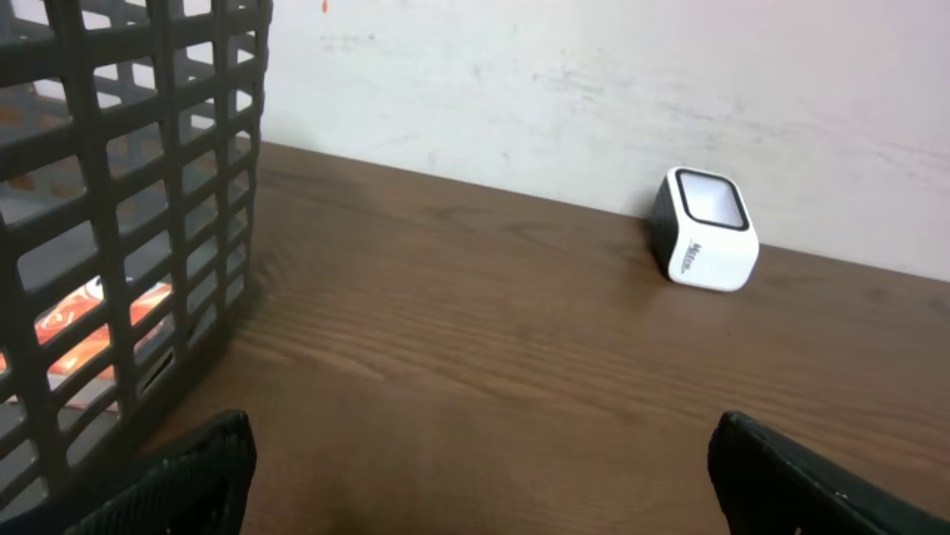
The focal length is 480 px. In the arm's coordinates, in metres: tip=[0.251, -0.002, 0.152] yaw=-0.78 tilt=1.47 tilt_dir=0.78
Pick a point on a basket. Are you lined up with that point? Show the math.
Basket: at (134, 75)
Going straight down, the gripper lands: below the picture
Offset right in the picture ≈ -0.215 m
Offset up in the picture ≈ 0.249 m
Picture right, in the arm's axes = (cos(yaw), sin(yaw)) = (cos(-0.78), sin(-0.78)) = (0.711, -0.703)
Picture up, in the arm's axes = (-sin(yaw), cos(yaw)) = (0.703, 0.711)
Move = offset right × picture right + offset up × picture up = -0.215 × (0.711, -0.703) + 0.249 × (0.703, 0.711) = (0.022, 0.328) m
Target = tip + move = (0.251, -0.002) + (0.022, 0.328) = (0.273, 0.326) m
Distance to move = √(0.022² + 0.328²) = 0.329 m
Lined up (within 0.02 m)? 0.329 ≥ 0.02, so no
